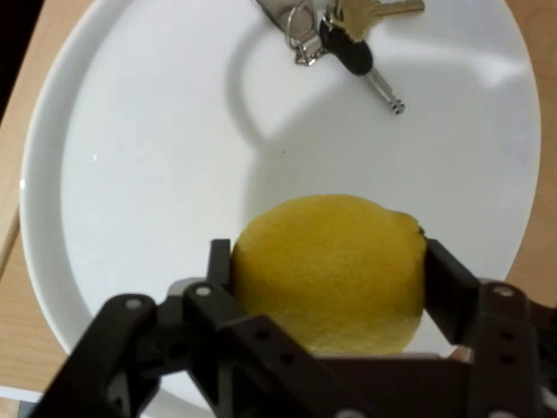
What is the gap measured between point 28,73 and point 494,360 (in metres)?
0.18

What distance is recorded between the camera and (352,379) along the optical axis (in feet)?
0.30

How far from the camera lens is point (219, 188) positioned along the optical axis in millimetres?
198

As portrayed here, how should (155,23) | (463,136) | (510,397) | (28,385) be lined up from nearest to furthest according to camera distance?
(510,397), (155,23), (28,385), (463,136)

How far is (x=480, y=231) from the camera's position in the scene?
254 mm

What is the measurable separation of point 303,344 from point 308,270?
0.076 feet

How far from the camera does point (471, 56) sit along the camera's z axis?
0.705ft

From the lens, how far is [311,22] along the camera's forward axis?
7.16 inches

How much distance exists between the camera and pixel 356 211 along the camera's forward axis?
15.0cm

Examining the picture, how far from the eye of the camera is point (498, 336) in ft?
0.32

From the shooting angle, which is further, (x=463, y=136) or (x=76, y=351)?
(x=463, y=136)

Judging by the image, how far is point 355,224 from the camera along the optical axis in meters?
0.15

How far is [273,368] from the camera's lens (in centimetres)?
8.4

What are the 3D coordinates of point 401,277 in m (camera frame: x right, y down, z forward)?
(0.039, 0.022, 0.140)

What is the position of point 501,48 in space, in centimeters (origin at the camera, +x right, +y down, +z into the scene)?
(10.8, -7.8, 21.5)

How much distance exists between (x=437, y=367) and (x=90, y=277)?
0.15 m

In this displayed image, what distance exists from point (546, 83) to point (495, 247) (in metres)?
0.10

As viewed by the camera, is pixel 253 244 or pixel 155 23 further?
pixel 155 23

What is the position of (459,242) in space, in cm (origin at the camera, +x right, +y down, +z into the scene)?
(10.4, 2.0, 25.3)

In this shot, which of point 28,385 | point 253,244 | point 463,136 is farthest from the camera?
point 463,136

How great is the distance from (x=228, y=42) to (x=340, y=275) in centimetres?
10.9

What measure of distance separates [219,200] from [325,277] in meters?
0.08

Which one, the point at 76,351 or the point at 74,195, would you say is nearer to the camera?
the point at 76,351
